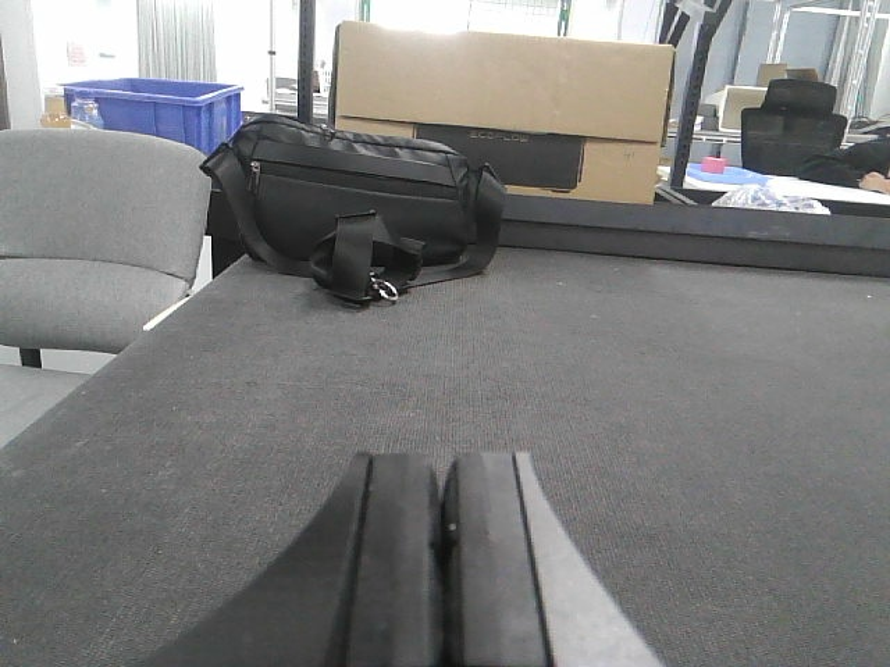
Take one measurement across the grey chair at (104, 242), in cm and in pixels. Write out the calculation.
Real span ≈ 39.4 cm
Endpoints: (104, 131), (104, 352)
Span in pixels = 352 - 131 = 221 px
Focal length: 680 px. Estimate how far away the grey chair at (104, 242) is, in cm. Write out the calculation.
Depth = focal length × real span / span in pixels = 680 × 39.4 / 221 = 121.2 cm
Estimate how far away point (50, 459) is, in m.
0.41
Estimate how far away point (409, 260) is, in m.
0.76
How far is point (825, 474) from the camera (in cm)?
45.0
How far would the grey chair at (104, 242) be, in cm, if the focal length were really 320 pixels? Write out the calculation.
Depth = focal length × real span / span in pixels = 320 × 39.4 / 221 = 57.0 cm
